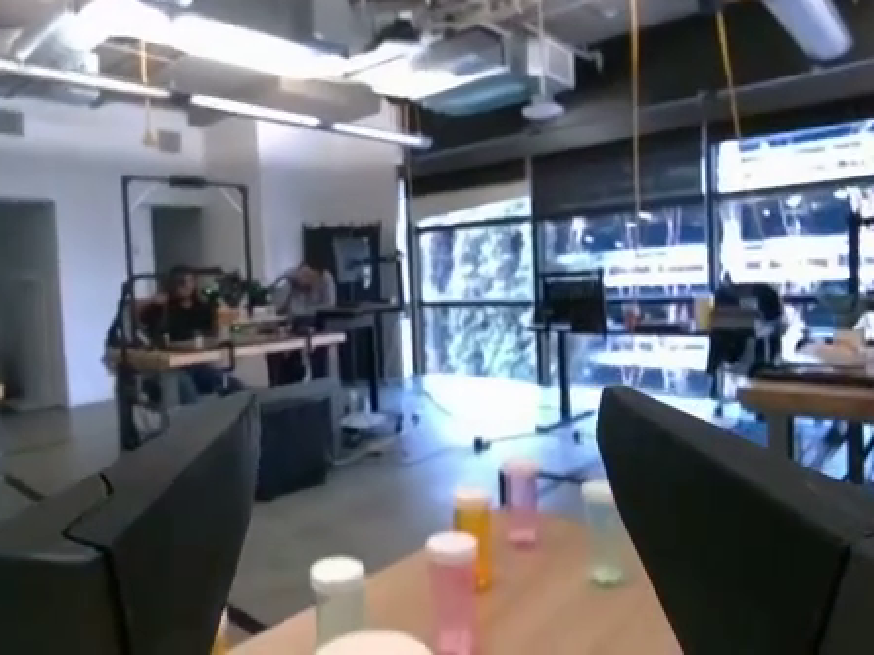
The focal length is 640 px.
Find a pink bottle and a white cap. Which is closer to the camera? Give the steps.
Pink bottle: pixel (522, 469), depth ≈ 47.9 cm
White cap: pixel (451, 546), depth ≈ 33.7 cm
Depths: 33.7 < 47.9
Closer: white cap
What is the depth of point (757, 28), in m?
3.91
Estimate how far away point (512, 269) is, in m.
4.96
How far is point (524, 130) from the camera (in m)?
4.89
